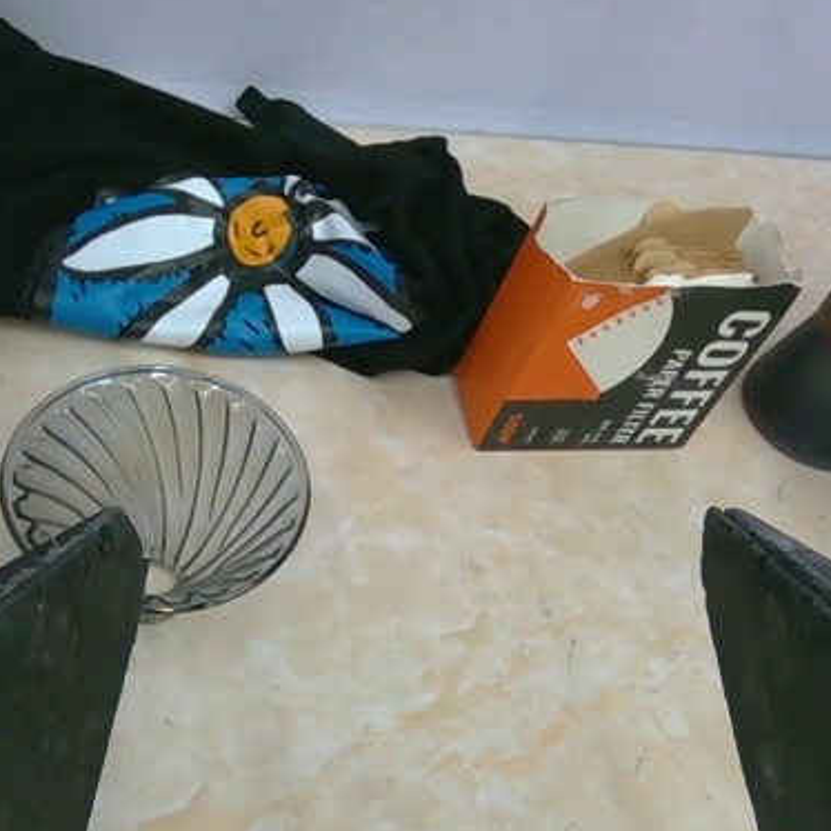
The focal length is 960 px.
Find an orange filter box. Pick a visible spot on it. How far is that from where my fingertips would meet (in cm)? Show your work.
Where the fingertips would meet: at (420, 534), depth ≈ 14.9 cm
Orange filter box: at (649, 287), depth ≈ 43.6 cm
Ahead = object depth - fingertip depth = 43.6 - 14.9 = 28.7 cm
Right of the fingertips ≈ 10.4 cm
Down from the fingertips ≈ -7.5 cm
Straight-line distance = √(ahead² + right² + down²) = √(28.7² + 10.4² + (-7.5)²) = 31.4 cm
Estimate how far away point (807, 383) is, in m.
0.56
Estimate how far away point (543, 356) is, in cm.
46.0
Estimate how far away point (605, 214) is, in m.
0.47
